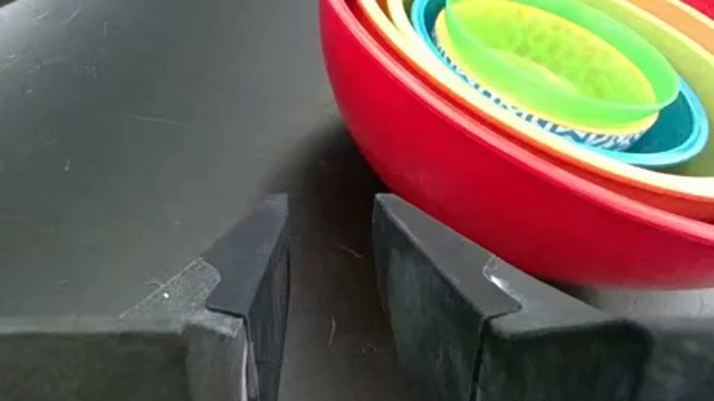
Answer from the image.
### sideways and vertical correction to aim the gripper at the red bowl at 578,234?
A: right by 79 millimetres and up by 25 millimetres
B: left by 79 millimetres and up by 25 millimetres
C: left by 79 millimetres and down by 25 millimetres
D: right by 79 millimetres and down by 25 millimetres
D

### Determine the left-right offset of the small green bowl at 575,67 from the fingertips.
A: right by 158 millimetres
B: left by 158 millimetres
A

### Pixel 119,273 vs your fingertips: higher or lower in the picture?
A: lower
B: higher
A

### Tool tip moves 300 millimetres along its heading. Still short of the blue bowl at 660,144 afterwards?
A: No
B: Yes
A

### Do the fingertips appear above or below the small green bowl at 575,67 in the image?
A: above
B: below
B

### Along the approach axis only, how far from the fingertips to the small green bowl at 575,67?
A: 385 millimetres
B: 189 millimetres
B

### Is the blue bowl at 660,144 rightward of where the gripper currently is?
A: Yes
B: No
A

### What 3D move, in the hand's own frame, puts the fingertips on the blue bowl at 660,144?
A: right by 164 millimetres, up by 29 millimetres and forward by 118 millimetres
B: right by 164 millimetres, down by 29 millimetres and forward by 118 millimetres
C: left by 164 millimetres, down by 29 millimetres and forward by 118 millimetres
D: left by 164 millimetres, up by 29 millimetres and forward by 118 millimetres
B

